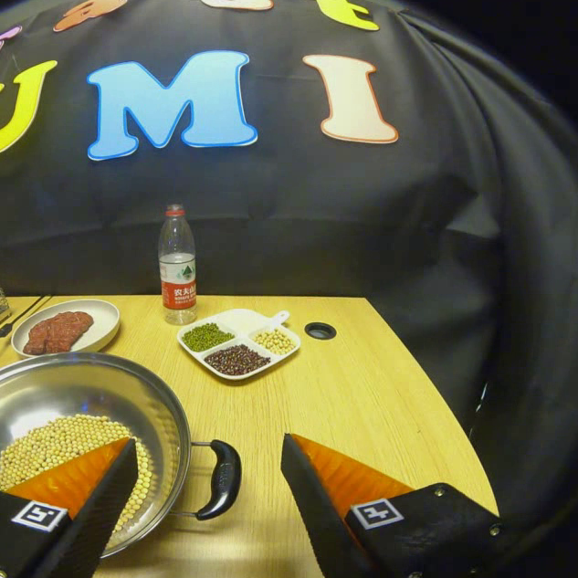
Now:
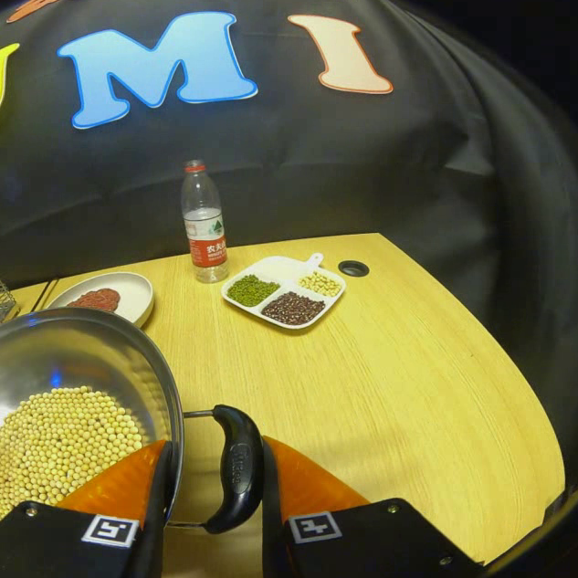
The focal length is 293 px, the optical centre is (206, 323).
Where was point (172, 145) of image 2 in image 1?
[170, 187]
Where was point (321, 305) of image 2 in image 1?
[266, 361]
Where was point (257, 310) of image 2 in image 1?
[201, 356]
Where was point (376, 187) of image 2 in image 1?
[367, 248]
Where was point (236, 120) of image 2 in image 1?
[232, 166]
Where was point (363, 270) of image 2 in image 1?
[330, 334]
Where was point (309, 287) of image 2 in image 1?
[262, 342]
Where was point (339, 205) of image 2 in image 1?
[324, 264]
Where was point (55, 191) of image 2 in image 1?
[62, 214]
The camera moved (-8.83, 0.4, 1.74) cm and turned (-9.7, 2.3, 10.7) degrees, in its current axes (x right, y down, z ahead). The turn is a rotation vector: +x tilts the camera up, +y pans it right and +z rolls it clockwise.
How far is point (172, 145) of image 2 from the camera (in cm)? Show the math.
Match in image 1: (170, 187)
Lens distortion: too large to triangulate
Depth ≈ 43.1 cm
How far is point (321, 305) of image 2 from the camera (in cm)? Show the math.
Match in image 1: (266, 361)
Lens distortion: too large to triangulate
Depth ≈ 37.6 cm
